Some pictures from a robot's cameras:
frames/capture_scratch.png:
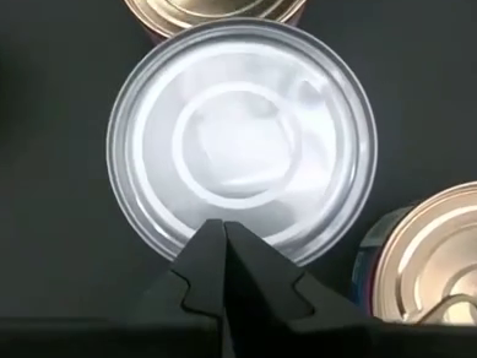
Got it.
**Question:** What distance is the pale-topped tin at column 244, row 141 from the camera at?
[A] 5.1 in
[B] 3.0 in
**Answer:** A

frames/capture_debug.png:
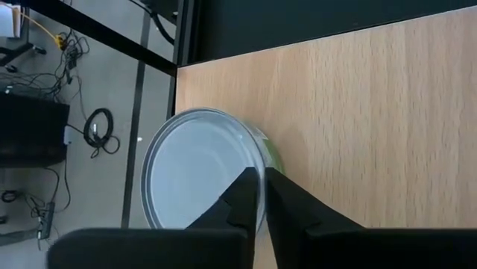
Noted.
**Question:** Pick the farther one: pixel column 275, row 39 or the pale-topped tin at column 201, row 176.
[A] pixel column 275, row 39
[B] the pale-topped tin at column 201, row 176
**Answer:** A

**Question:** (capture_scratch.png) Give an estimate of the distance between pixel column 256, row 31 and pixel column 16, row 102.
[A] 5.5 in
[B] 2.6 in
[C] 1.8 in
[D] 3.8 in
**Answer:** A

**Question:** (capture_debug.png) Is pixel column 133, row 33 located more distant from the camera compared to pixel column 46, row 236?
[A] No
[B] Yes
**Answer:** A

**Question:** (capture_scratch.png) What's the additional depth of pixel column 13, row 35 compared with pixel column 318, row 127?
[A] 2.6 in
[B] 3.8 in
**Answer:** A

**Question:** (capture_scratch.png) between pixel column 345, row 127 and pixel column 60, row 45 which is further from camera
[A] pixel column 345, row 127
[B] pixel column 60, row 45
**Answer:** B

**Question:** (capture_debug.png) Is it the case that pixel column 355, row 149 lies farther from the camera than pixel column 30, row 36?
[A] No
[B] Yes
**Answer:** A

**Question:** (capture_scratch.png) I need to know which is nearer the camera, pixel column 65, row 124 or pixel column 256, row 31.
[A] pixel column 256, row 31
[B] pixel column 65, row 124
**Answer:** A

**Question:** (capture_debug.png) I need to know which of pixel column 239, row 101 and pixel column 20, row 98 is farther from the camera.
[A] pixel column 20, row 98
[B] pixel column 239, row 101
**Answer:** A

